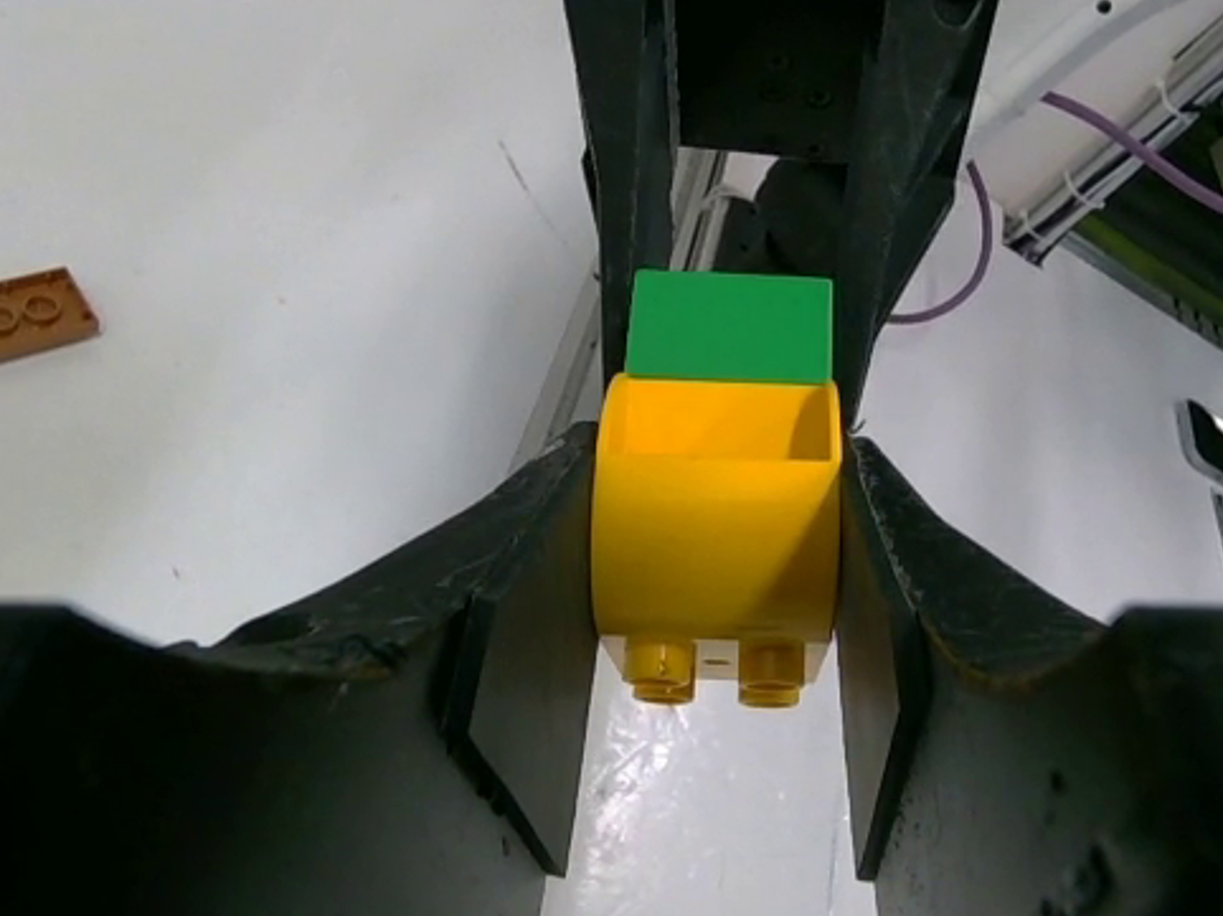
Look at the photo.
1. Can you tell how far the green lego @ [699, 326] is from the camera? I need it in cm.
Approximately 15.5 centimeters.
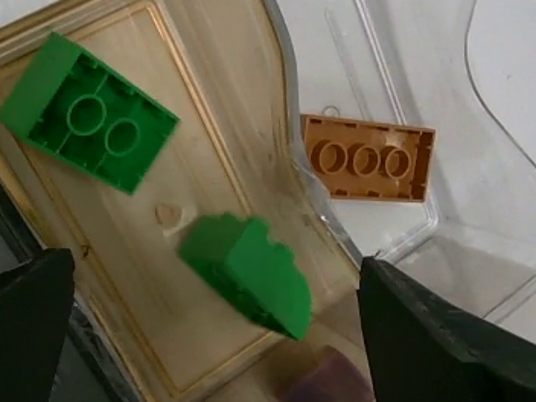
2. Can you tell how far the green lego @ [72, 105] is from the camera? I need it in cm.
Approximately 17.1 centimeters.
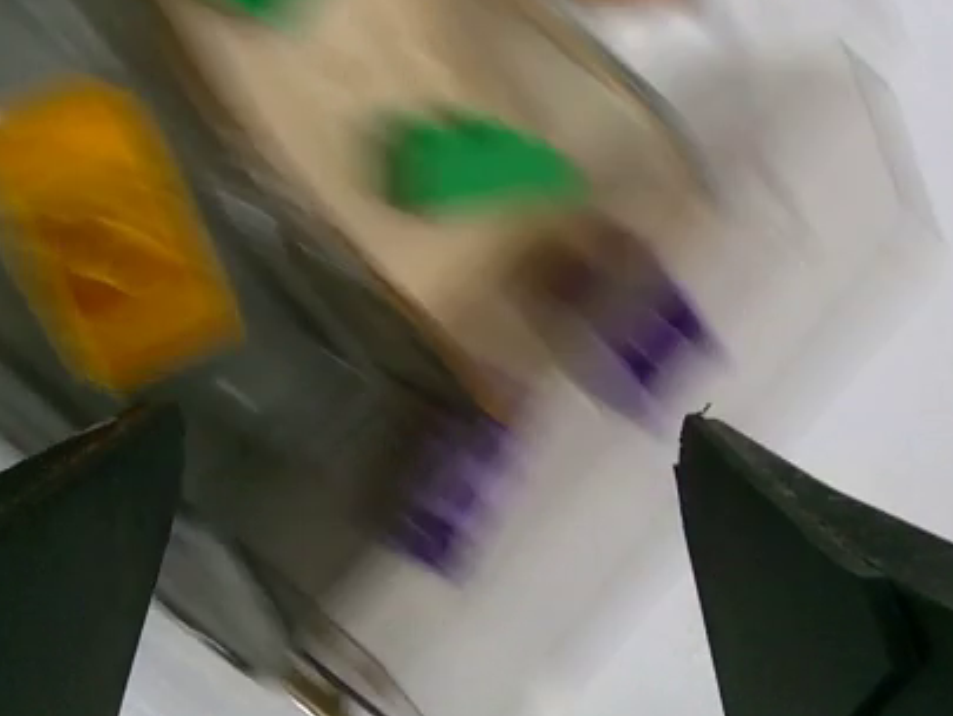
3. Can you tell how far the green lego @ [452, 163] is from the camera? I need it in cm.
Approximately 24.4 centimeters.
